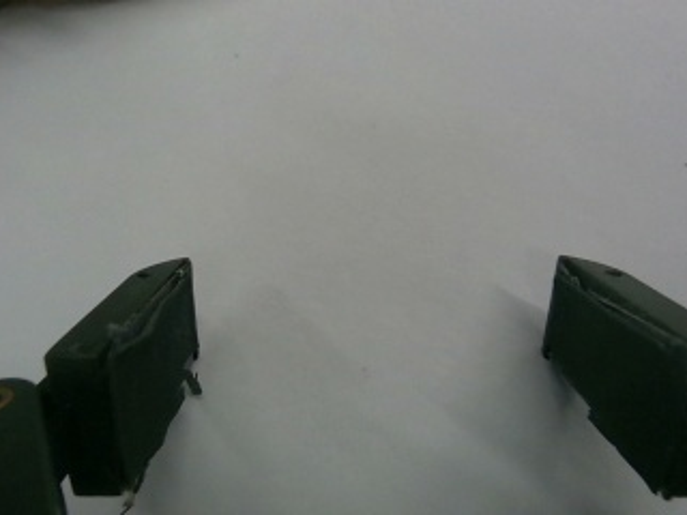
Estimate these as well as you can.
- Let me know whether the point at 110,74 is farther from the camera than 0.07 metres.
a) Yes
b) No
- a
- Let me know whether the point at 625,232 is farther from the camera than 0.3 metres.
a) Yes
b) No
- b
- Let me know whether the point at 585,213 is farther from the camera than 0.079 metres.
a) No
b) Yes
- b
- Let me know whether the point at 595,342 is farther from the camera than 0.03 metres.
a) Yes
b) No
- a
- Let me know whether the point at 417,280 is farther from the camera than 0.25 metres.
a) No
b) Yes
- a
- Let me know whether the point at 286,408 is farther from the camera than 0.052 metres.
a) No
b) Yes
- b
